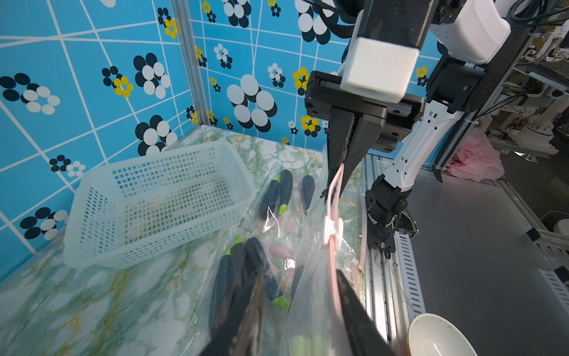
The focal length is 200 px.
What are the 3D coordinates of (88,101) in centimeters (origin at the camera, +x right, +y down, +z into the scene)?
(-51.5, -15.4, 49.6)

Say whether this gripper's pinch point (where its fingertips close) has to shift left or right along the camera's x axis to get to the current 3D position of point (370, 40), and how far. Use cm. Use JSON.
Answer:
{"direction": "right", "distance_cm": 3.2}

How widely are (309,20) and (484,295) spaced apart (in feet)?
2.77

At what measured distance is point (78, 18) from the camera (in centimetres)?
44.7

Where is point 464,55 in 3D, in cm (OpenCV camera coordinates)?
(26.1, -16.1, 30.4)

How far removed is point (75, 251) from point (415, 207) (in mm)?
833

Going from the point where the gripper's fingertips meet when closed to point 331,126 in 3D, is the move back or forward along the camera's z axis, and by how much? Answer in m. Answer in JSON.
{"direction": "forward", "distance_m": 0.073}

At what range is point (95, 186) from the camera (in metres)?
0.47

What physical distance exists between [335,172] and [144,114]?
29.05 inches

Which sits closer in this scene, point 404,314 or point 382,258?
point 404,314

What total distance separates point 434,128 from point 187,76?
86.7 cm

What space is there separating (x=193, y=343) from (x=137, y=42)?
2.408ft

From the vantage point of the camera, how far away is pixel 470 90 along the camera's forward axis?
34.6 cm

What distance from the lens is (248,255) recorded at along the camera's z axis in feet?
1.48

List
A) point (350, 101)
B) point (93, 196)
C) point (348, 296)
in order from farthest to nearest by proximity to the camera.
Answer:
1. point (93, 196)
2. point (350, 101)
3. point (348, 296)

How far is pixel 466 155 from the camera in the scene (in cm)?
77.8

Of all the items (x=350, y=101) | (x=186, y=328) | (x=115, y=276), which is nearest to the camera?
(x=350, y=101)

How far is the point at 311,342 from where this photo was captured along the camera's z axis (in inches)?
3.84

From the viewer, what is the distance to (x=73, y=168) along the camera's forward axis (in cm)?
49.4

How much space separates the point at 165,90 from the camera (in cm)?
71.7

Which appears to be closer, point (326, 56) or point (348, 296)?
point (348, 296)

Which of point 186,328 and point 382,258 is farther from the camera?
point 382,258

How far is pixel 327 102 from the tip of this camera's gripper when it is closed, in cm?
12.9

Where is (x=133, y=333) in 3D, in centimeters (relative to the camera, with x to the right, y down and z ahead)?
(-28.9, 28.0, 35.8)

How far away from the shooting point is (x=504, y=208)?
680 millimetres

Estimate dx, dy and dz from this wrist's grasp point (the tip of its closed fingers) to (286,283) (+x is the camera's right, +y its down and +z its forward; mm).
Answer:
(-17, 193, 353)

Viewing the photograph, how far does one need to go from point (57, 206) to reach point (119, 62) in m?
0.38
